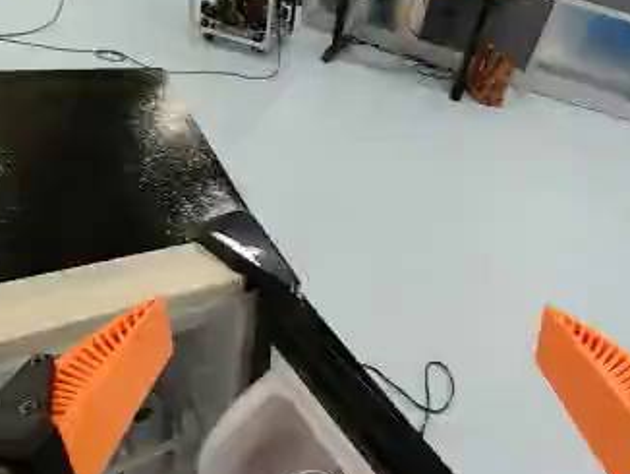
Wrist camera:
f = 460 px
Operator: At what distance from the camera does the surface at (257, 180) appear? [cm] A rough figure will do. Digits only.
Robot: 189
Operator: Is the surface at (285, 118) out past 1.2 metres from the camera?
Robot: Yes.
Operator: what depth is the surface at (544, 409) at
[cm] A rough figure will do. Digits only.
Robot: 127
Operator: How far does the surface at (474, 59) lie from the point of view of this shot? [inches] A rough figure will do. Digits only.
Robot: 117
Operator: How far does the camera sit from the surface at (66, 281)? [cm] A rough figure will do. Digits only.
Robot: 34
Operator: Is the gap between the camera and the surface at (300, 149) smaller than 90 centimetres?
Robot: No.
